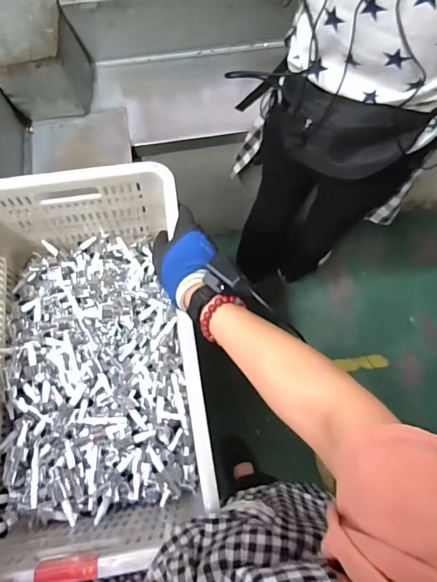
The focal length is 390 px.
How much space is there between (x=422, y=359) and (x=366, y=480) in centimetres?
142.6

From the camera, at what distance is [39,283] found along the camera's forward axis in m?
0.774

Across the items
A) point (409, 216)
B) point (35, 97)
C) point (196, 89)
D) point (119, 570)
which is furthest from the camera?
point (409, 216)

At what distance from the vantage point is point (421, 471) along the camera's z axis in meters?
0.274

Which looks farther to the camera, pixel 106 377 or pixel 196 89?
pixel 196 89

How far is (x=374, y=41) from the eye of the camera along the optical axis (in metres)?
0.548

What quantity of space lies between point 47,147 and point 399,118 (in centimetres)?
85.3

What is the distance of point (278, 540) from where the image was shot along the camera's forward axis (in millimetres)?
415

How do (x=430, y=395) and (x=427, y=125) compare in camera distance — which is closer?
(x=427, y=125)

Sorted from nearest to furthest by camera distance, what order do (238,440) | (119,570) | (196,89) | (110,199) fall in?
1. (119,570)
2. (110,199)
3. (196,89)
4. (238,440)

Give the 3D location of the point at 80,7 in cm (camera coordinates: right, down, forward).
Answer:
(-34.5, -71.0, 89.0)

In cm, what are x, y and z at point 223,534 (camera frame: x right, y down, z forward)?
(0.3, 24.5, 43.6)

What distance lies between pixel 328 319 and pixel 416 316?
32.4cm

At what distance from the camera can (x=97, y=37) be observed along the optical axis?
3.144 ft

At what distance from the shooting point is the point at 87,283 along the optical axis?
0.754m

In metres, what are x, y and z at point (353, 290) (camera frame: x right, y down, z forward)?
(0.531, -0.015, 1.617)

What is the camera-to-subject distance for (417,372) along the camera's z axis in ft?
5.021

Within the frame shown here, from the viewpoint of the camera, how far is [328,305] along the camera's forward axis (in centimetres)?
162.7

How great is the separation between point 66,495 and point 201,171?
1095 millimetres

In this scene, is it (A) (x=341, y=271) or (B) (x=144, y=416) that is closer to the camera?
(B) (x=144, y=416)

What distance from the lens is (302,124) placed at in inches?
27.40

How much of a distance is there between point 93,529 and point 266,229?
925 mm

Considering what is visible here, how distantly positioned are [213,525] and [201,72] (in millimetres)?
1122
